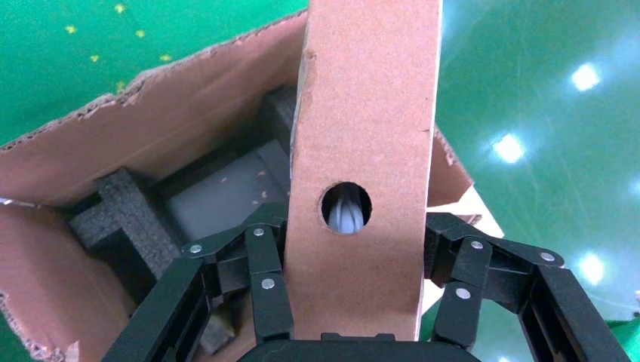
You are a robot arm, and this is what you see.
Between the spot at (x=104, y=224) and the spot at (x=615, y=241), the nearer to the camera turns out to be the spot at (x=104, y=224).
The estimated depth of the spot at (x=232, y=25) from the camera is 0.56 metres.
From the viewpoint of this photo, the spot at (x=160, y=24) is 0.53 metres away.
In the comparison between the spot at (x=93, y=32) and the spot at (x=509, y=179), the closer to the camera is the spot at (x=93, y=32).
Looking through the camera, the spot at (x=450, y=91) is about 0.66 metres away.
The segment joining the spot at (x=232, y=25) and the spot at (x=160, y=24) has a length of 0.11 metres.
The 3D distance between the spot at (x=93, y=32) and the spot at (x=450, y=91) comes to 0.63 metres.
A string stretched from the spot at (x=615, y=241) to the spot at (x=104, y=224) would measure 0.97 metres.
